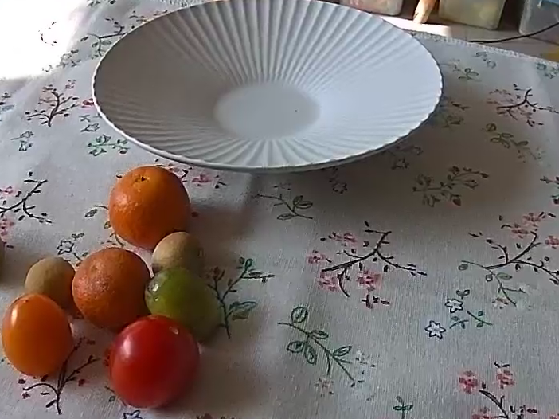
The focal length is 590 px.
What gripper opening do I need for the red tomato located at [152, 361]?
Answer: 36 millimeters
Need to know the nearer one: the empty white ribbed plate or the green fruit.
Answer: The green fruit
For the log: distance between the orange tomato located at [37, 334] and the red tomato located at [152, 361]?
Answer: 56 millimeters
